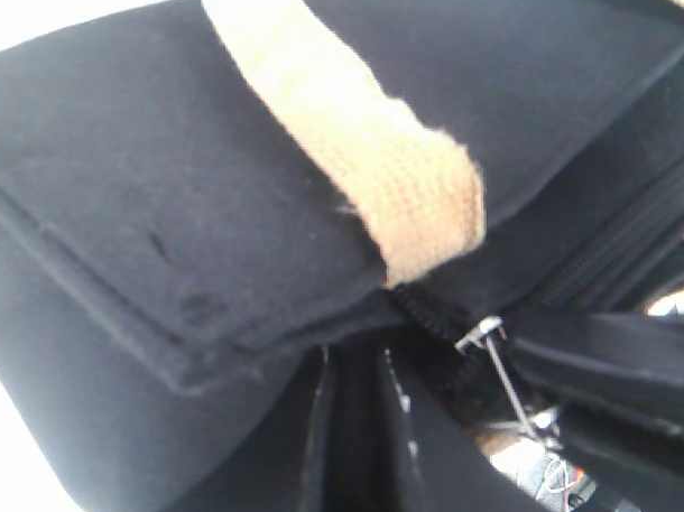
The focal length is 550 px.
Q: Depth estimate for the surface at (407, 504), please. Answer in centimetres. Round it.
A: about 7 centimetres
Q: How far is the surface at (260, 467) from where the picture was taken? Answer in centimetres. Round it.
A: about 7 centimetres
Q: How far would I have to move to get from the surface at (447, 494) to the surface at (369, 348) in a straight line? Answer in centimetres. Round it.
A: about 5 centimetres
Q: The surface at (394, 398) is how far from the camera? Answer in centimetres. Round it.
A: about 9 centimetres
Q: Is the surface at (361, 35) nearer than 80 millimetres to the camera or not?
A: no
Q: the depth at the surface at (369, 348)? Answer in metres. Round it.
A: about 0.12 metres
